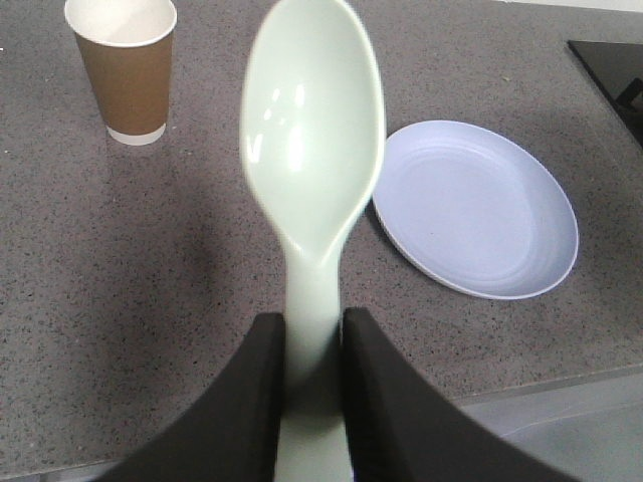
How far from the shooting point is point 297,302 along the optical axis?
11.4 cm

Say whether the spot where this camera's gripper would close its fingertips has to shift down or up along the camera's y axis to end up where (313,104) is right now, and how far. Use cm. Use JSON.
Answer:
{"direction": "up", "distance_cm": 6.2}

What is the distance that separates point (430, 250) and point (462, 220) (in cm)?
6.1

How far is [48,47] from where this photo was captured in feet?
1.834

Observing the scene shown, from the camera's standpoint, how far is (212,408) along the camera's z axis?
0.077 meters

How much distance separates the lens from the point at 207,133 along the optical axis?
20.94 inches

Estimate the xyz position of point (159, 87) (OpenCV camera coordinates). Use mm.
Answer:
(-138, -119, 450)

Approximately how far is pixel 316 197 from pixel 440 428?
6.9 centimetres

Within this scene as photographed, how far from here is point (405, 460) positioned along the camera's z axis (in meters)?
0.063

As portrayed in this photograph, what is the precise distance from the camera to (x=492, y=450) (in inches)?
2.58

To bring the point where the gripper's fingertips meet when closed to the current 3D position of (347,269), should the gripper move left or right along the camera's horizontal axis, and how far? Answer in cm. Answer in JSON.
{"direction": "right", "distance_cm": 3.3}

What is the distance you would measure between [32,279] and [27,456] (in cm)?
13.5

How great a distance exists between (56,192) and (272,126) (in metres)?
0.389

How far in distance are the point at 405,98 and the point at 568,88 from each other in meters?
0.260

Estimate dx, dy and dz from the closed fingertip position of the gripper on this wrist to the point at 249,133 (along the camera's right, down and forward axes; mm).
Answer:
(-17, -54, 15)

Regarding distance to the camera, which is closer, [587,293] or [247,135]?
[247,135]

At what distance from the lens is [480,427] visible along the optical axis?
7.3 cm

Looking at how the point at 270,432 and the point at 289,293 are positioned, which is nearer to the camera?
the point at 270,432

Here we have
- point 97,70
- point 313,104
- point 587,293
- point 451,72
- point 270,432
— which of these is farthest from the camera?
point 451,72

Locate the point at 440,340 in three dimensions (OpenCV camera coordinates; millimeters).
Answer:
(114, 108, 444)

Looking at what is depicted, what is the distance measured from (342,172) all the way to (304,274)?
3.1 centimetres

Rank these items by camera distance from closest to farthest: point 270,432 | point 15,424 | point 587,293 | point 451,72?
point 270,432 < point 15,424 < point 587,293 < point 451,72

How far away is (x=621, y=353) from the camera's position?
473 mm

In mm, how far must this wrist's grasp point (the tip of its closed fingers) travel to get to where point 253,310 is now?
313

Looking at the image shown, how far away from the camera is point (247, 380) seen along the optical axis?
8.5 centimetres

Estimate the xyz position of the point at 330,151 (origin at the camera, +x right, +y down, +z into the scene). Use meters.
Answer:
(0.005, -0.018, 0.133)

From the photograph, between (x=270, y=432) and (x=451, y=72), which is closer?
(x=270, y=432)
